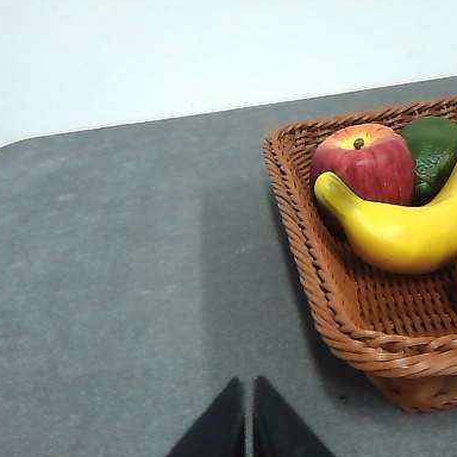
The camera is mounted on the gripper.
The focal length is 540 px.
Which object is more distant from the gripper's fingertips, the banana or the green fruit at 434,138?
green fruit
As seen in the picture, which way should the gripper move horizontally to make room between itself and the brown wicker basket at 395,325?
left
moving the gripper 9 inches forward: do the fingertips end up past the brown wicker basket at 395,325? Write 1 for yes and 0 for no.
1
